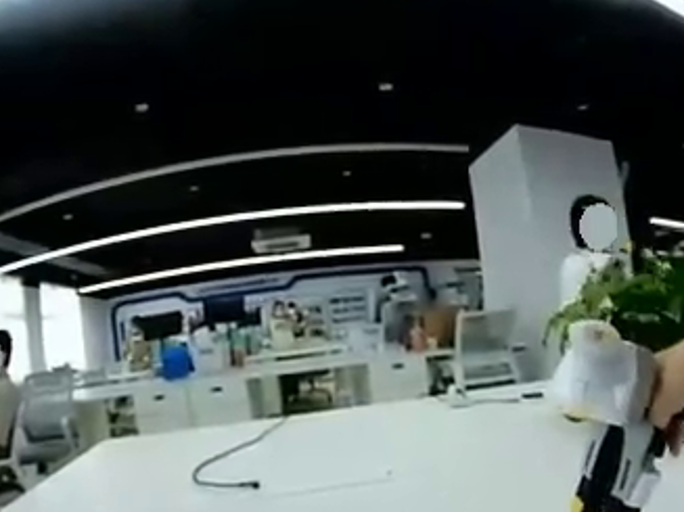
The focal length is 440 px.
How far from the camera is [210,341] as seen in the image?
3465 millimetres

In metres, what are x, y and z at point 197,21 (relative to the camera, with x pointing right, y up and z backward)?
(-0.805, 1.379, -2.167)

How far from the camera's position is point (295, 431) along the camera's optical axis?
94.5 centimetres

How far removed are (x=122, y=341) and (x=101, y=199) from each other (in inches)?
75.64

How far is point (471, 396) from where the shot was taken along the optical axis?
1.126 m

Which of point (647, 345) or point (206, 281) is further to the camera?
point (206, 281)

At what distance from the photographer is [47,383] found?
2.497m

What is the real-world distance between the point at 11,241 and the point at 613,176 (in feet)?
20.846

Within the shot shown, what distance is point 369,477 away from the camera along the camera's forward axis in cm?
58.7

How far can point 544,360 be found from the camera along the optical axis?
113.45 inches

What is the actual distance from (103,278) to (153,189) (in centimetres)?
164.5

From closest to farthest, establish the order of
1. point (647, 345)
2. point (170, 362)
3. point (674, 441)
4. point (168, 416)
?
1. point (674, 441)
2. point (647, 345)
3. point (168, 416)
4. point (170, 362)

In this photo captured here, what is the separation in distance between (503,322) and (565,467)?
251.1cm

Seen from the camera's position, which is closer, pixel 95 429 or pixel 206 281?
pixel 95 429

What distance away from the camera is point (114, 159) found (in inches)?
135.98

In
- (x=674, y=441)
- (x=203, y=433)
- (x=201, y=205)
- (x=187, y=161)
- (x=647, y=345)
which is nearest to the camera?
(x=674, y=441)

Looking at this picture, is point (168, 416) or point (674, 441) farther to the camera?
point (168, 416)

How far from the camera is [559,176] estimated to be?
10.953 ft

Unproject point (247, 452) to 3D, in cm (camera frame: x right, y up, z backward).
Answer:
(-19.5, -38.2, -80.5)

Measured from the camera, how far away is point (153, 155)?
3584mm

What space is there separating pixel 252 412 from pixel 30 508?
2217 mm

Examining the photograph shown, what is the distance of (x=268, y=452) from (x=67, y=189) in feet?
13.081

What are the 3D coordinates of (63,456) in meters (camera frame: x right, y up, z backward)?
(-1.775, -1.095, -2.151)
